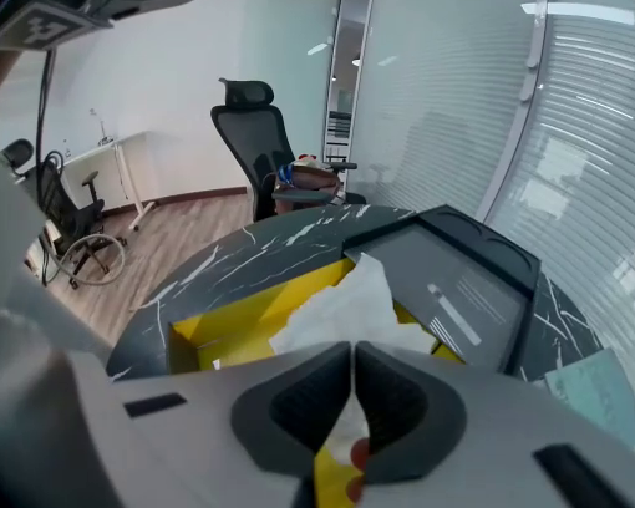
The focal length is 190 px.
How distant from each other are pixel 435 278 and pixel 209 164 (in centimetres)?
213.0

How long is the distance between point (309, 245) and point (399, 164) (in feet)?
2.269

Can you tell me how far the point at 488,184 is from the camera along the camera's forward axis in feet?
1.221

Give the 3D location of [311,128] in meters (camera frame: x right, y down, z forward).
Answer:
(-0.091, -1.252, 1.681)

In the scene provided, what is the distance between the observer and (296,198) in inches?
25.40

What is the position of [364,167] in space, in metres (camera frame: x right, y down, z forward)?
(0.269, -0.522, 1.035)

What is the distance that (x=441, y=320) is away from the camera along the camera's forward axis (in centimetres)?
13.9

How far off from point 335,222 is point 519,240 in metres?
0.477

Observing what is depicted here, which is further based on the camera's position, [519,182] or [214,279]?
[519,182]

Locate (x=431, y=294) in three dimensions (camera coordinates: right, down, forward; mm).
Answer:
(111, 41, 162)

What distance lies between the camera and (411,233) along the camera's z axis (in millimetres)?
238

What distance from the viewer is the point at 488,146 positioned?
1.116 ft

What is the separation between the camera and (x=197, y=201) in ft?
5.907

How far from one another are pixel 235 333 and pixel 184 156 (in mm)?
2116

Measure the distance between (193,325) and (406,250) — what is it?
24.1 cm

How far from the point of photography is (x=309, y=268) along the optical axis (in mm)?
268

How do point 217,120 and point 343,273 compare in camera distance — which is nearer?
point 343,273

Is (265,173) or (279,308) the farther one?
(265,173)

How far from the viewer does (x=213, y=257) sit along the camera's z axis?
28.2 centimetres

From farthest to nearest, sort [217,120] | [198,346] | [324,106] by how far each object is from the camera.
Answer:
[324,106] → [217,120] → [198,346]

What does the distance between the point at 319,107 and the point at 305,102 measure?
0.467 ft

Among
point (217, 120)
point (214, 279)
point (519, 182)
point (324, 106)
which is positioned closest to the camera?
point (214, 279)

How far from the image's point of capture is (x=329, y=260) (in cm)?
28.0
